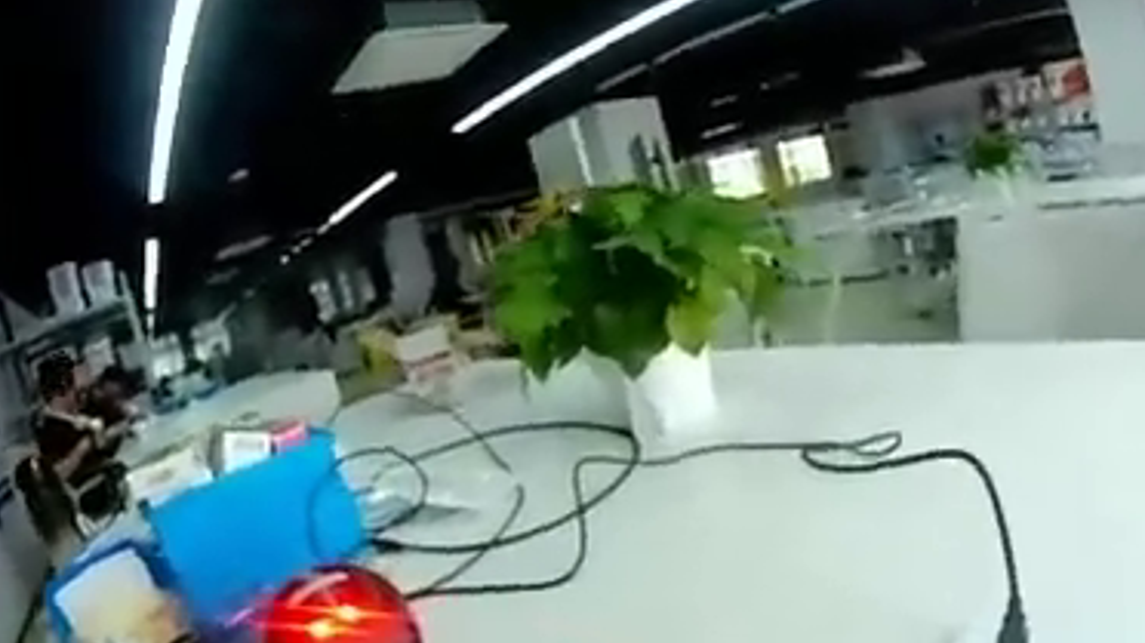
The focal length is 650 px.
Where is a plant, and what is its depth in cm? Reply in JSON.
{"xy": [620, 275], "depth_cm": 68.3}
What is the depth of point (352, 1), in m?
2.861
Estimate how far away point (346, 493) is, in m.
0.619
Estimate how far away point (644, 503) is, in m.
0.621
